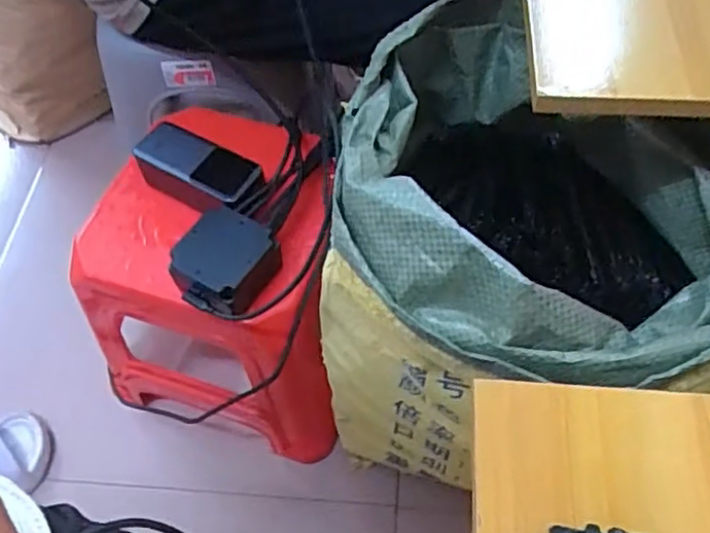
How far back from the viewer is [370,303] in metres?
0.52

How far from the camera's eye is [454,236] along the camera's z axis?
0.45 meters

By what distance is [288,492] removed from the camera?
2.652 ft

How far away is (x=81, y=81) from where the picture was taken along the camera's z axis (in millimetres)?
1025

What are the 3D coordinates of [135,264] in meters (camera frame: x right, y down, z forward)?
(-0.215, -0.002, 0.661)

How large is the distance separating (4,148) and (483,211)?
81.6cm

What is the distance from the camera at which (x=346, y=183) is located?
49.8 centimetres

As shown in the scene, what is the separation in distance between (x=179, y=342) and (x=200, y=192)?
307 mm

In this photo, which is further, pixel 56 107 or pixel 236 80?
pixel 56 107

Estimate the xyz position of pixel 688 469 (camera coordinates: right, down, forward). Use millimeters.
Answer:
(149, 91, 303)

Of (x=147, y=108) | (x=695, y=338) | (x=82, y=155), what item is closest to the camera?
(x=695, y=338)

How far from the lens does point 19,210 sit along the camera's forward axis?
1.04 m

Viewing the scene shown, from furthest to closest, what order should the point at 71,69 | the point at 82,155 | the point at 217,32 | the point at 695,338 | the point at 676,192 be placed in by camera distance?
the point at 82,155, the point at 71,69, the point at 217,32, the point at 676,192, the point at 695,338

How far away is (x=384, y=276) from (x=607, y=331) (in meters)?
0.16

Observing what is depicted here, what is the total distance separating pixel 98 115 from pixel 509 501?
3.258ft

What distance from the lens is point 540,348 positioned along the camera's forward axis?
44.6 centimetres

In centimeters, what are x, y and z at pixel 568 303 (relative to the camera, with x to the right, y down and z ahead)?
(14.0, 2.4, 44.4)

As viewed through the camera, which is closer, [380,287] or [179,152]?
[380,287]

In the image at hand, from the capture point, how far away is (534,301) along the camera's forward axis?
16.97 inches

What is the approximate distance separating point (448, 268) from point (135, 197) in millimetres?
367

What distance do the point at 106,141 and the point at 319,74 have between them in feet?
1.69

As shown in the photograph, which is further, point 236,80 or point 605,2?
point 236,80

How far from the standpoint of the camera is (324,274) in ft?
2.08
